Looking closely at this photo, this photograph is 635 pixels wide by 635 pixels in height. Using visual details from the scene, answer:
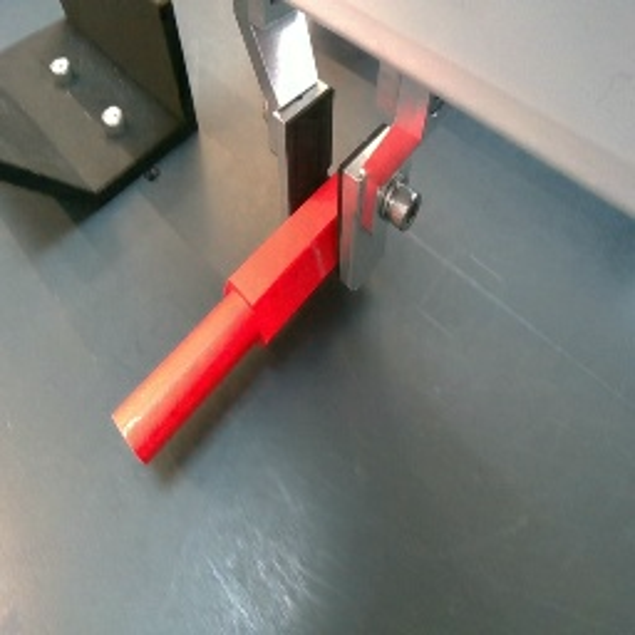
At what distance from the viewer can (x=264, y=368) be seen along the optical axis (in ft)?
0.461

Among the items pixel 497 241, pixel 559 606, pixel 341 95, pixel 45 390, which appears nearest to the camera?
pixel 559 606

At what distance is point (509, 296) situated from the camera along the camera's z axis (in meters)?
0.153

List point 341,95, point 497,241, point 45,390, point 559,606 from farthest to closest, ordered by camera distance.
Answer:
point 341,95, point 497,241, point 45,390, point 559,606

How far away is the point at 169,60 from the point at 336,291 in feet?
0.354

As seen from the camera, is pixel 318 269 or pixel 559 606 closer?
pixel 559 606

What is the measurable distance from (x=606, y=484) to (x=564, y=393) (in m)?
0.024

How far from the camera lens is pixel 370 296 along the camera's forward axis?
0.503 ft

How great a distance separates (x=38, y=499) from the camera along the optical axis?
0.399ft

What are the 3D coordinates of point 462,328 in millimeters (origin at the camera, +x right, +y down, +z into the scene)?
(58, 3, 147)

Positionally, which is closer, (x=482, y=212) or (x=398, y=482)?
(x=398, y=482)

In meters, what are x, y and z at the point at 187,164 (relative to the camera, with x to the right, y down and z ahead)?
(-0.060, -0.055, 0.187)

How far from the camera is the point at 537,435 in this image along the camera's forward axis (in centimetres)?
12.9

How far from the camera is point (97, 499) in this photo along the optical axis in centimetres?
12.1

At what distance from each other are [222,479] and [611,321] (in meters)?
0.151

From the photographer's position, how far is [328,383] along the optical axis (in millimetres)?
138

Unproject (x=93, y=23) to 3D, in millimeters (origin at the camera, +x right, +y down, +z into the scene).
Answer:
(-119, -120, 209)

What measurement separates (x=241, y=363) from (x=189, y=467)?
0.032 m

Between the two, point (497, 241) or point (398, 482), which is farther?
point (497, 241)

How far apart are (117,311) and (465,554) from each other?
0.138 meters

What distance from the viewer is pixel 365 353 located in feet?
0.468

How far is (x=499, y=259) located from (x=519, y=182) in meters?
0.040

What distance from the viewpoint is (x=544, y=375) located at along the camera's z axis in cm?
13.8
